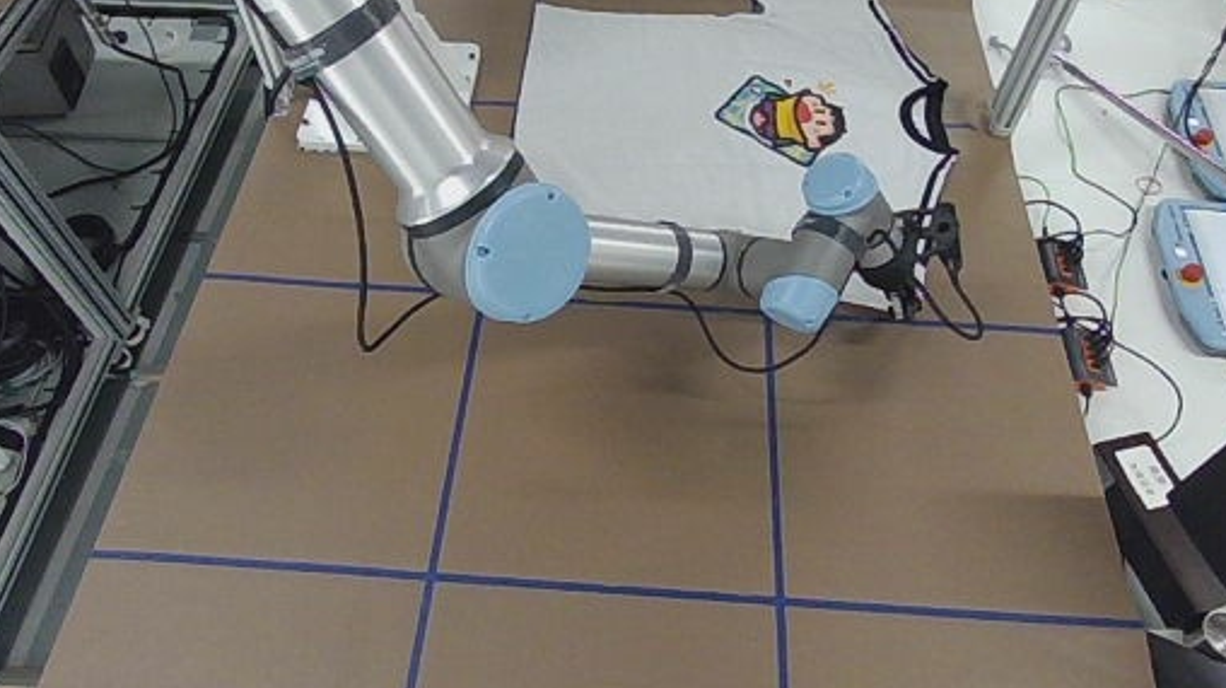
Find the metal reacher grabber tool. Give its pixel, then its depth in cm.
(1212, 162), 148.9 cm
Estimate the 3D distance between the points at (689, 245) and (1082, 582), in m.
0.594
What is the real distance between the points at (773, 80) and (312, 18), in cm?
104.1
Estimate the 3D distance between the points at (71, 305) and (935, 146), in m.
1.818
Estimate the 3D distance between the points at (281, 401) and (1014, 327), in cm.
99.1
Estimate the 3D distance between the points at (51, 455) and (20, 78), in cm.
113.1
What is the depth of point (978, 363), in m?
1.192
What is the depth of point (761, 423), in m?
1.138
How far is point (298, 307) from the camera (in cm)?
124.1
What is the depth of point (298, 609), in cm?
100.3
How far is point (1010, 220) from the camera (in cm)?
133.7
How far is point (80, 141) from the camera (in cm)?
245.5
